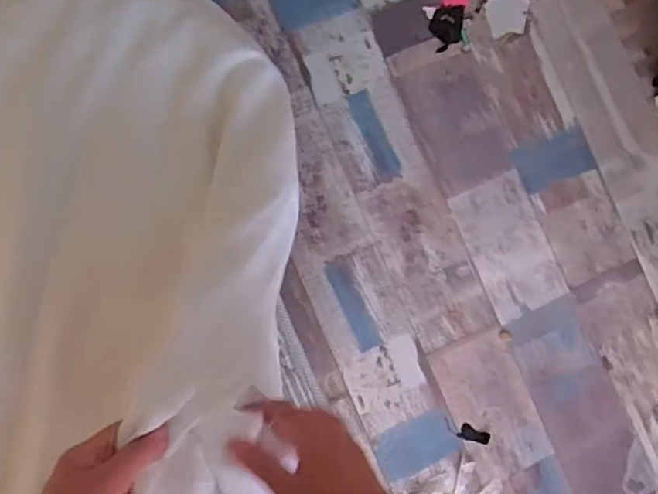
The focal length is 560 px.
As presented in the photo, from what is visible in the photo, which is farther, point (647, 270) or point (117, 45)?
point (647, 270)

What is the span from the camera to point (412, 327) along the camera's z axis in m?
1.13

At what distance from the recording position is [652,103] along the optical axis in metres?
1.17

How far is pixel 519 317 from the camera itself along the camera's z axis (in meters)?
1.15

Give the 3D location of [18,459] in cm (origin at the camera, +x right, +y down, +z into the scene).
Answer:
(-29.8, 20.5, 53.8)

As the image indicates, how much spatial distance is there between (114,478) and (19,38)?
1.381 ft

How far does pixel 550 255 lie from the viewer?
1.17 m

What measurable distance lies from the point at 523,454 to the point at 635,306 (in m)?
0.39

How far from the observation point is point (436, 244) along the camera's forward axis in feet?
3.77

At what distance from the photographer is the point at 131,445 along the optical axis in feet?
1.33

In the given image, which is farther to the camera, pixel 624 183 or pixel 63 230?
pixel 624 183

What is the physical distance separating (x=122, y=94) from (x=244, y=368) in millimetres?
303

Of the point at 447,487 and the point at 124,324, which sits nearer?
the point at 124,324

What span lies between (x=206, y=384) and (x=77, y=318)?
0.19m

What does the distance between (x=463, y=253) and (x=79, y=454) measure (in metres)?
0.89

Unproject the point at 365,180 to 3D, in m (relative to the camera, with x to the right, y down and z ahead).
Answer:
(0.073, -0.133, 1.125)

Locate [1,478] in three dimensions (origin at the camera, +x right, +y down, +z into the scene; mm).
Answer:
(-315, 223, 536)

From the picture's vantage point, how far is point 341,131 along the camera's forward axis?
1.13 meters

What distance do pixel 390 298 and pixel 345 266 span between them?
111 mm

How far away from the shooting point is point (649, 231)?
118.9 centimetres

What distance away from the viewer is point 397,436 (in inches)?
43.33
